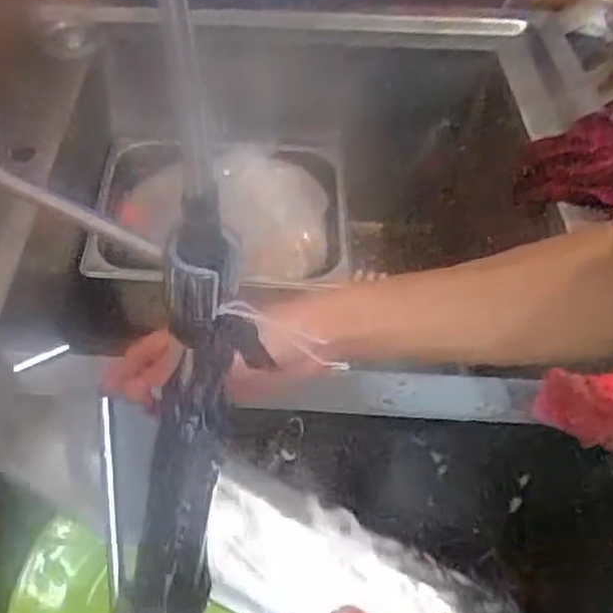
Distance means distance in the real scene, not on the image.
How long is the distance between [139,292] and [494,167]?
1.868 feet

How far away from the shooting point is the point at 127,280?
827 millimetres

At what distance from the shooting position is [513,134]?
104.0 centimetres

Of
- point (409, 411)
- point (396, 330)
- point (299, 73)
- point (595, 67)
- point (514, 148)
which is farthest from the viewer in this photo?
point (595, 67)

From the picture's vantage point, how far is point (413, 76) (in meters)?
0.95

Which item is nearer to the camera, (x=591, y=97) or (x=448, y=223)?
(x=448, y=223)

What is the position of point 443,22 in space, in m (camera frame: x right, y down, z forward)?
(0.172, -0.369, 0.922)

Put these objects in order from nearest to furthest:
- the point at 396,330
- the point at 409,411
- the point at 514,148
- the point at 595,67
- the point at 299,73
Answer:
the point at 396,330, the point at 409,411, the point at 299,73, the point at 514,148, the point at 595,67

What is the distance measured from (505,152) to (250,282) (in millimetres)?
464

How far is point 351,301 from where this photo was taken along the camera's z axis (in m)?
0.44

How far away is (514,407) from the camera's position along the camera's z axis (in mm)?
556

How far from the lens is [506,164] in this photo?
108.0 centimetres

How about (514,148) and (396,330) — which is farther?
(514,148)

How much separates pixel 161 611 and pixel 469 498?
33.7 cm

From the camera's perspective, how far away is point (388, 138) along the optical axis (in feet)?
3.32

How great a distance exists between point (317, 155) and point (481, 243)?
1.083 ft

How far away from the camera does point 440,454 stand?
1.900 feet

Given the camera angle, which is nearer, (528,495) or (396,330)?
(396,330)

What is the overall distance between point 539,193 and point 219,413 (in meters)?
0.55

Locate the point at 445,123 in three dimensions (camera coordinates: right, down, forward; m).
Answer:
(0.187, -0.257, 1.001)

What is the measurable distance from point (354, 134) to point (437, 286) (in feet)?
2.00

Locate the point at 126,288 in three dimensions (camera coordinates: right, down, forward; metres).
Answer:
(-0.219, -0.023, 0.822)

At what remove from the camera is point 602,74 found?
126.7cm
